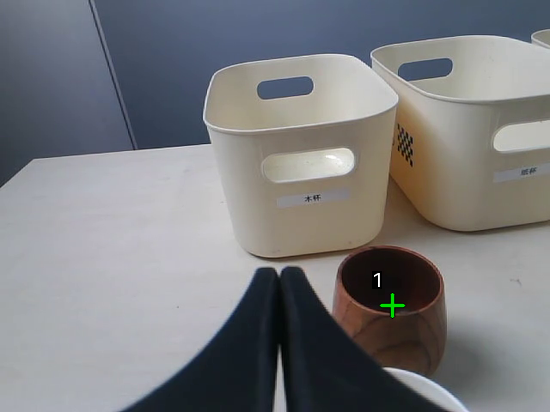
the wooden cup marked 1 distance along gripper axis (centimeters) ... 19.0
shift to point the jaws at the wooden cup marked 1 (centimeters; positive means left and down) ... [-9.5, +14.0]
